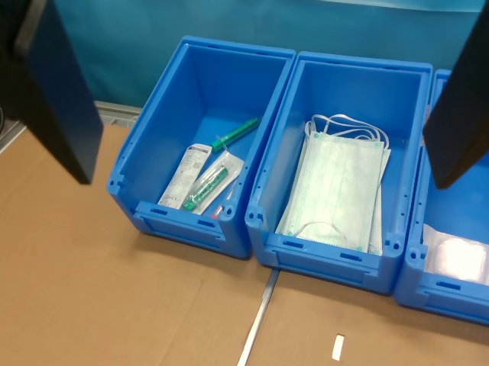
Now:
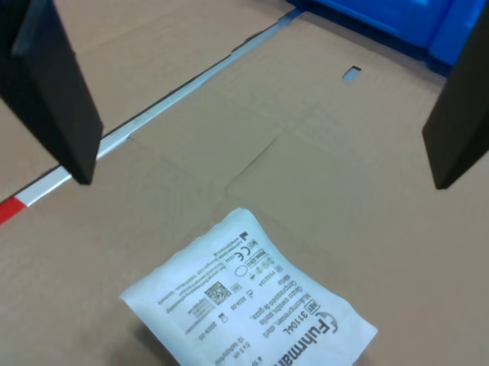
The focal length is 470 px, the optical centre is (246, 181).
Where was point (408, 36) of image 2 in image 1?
[372, 288]
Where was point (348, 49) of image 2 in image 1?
[326, 310]
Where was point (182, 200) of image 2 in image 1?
out of view
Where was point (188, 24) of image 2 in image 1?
[192, 345]
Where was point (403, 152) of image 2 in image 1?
out of view
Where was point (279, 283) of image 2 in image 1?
out of view
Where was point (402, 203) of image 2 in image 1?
out of view
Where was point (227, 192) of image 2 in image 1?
out of view
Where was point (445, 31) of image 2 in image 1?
[400, 292]
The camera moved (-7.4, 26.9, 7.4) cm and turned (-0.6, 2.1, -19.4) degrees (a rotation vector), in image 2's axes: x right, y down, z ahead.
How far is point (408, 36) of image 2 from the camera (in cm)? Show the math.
Same point in image 1: (372, 288)
Lens distortion: small
Corrected for the turn = (372, 288) rotated by (0.6, -2.1, 19.4) degrees = (312, 315)
Disparity in y = 315 - 36 = 279 px
Pixels from centre = 315 - 181 = 134 px
Depth = (focal length * move down - pixels from centre * move ahead) / disparity = (470 * 26.9 - 134 * 7.4) / 279 = (12643 - 991.6) / 279 = 11651.4 / 279 = 41.8 cm
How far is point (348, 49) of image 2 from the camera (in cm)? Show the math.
Same point in image 1: (326, 310)
Lens distortion: small
Corrected for the turn = (326, 310) rotated by (0.6, -2.1, 19.4) degrees = (262, 321)
Disparity in y = 321 - 49 = 272 px
Pixels from centre = 321 - 181 = 140 px
Depth = (focal length * move down - pixels from centre * move ahead) / disparity = (470 * 26.9 - 140 * 7.4) / 272 = (12643 - 1036) / 272 = 11607 / 272 = 42.7 cm
